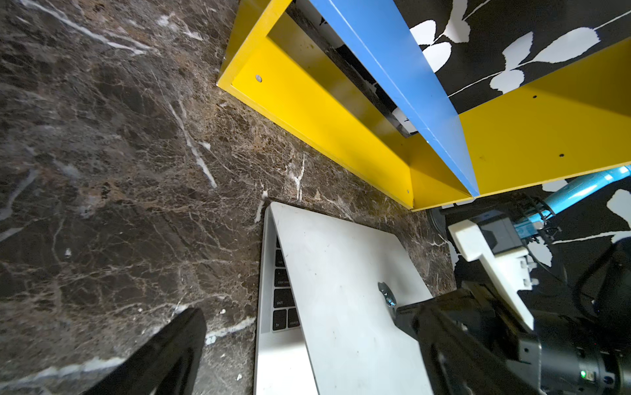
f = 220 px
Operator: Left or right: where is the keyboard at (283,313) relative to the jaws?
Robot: Left
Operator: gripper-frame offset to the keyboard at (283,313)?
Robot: 1.1 inches to the left / 4.7 inches down / 3.5 inches forward
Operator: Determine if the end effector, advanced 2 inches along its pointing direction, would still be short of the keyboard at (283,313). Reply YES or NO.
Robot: YES
